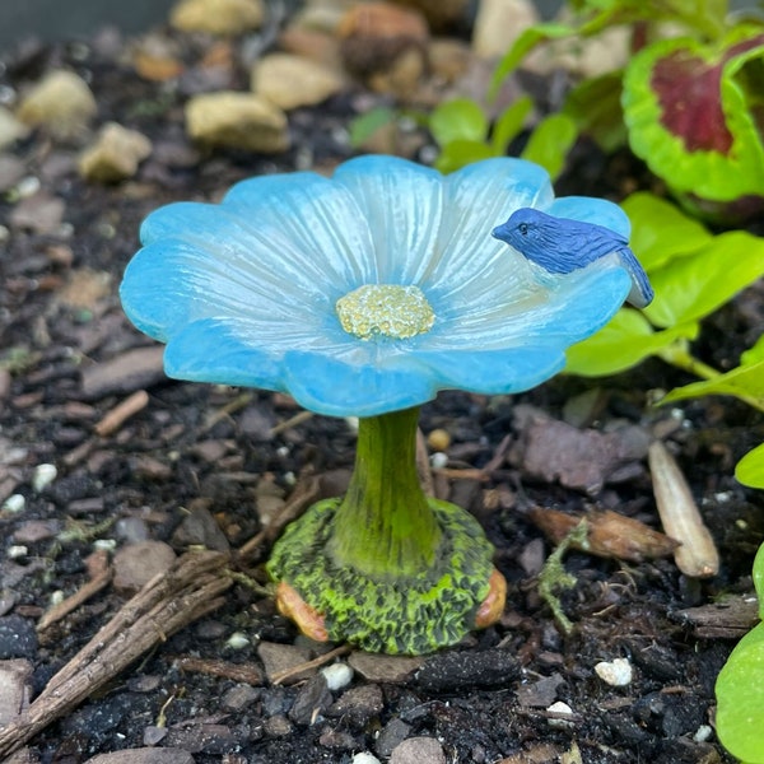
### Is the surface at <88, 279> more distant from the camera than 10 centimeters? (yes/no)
yes

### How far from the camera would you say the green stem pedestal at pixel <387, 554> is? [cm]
22.8 centimeters

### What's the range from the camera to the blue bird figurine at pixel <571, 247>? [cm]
20.5 centimeters

